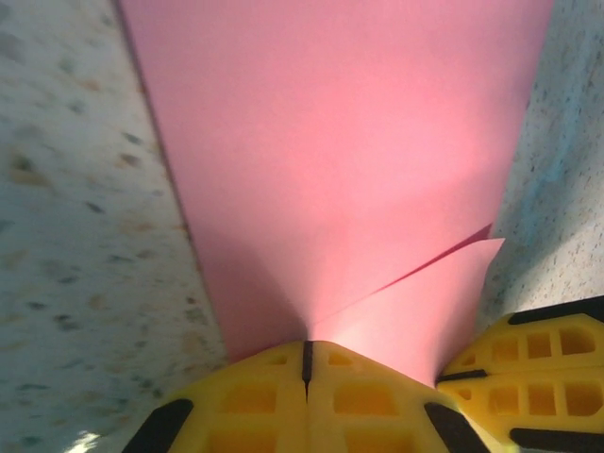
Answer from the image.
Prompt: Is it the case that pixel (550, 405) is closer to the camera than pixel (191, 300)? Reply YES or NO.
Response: NO

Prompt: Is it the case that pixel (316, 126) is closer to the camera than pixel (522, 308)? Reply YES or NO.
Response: YES

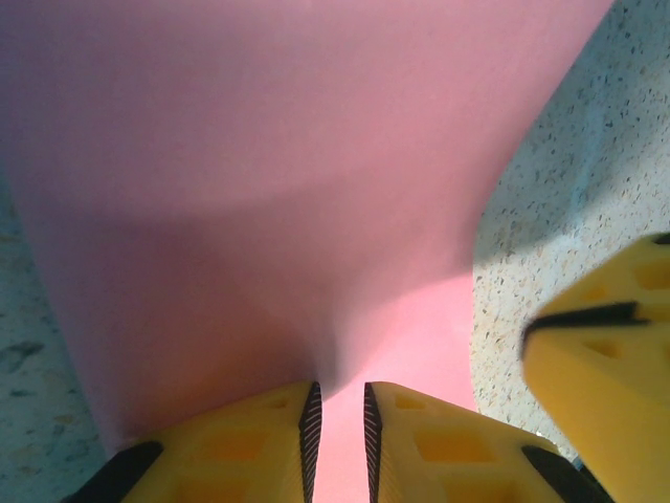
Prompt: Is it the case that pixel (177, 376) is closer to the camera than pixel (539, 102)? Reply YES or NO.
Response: YES

